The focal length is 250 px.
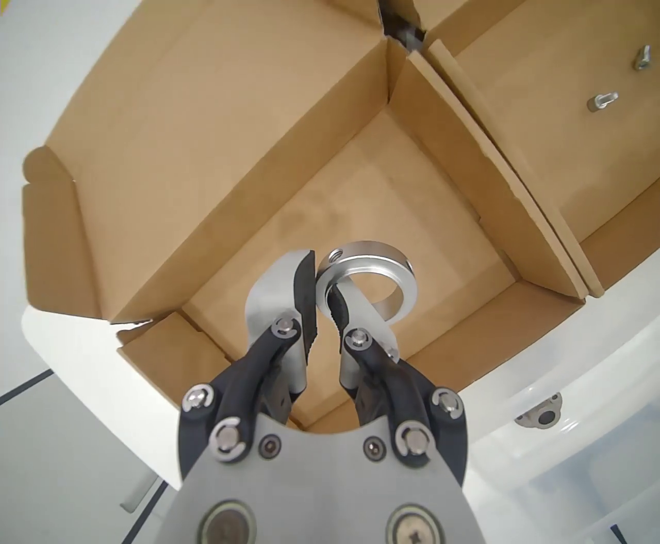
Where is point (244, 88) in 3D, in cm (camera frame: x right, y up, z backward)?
(-5.8, 14.1, -17.9)

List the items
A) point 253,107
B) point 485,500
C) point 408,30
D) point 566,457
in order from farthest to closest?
point 485,500
point 566,457
point 253,107
point 408,30

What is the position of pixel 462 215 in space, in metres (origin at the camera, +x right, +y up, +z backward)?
(0.127, 0.054, -0.219)

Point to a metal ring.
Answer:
(370, 248)

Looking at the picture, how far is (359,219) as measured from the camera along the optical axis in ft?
0.752

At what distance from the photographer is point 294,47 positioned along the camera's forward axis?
16.7 centimetres

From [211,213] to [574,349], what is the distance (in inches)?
11.41

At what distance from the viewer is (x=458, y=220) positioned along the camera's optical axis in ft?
0.722

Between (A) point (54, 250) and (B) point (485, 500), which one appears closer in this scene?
(A) point (54, 250)

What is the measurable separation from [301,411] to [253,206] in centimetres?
22.9

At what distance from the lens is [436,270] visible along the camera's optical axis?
233 millimetres

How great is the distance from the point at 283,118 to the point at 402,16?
94 millimetres

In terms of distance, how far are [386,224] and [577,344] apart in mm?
174

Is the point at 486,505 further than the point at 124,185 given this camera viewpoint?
Yes

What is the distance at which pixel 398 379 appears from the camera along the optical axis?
7.3 cm

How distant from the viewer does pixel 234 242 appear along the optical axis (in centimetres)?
23.1

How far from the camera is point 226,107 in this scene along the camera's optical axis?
0.183m

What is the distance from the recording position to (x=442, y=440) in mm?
64
